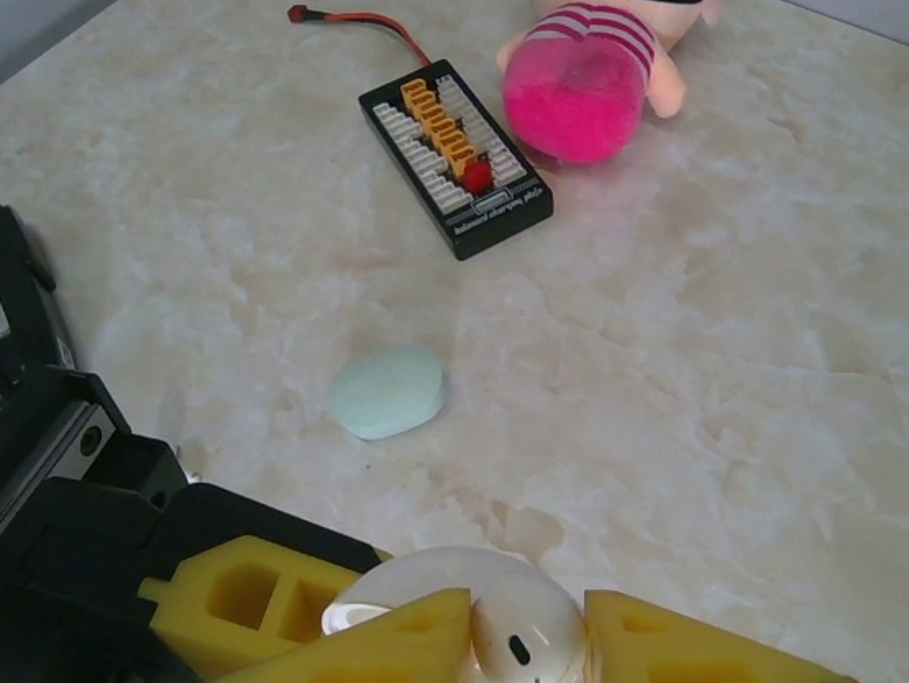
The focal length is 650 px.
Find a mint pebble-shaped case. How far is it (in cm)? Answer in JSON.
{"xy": [388, 389], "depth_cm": 32.4}
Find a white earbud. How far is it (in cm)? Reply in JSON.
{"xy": [522, 632], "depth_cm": 9.1}
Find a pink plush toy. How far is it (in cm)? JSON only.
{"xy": [591, 77], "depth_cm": 35.8}
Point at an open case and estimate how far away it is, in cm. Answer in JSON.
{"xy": [402, 583], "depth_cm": 10.0}
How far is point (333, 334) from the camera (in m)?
0.369
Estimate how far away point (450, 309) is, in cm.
37.1
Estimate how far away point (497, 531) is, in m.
0.316
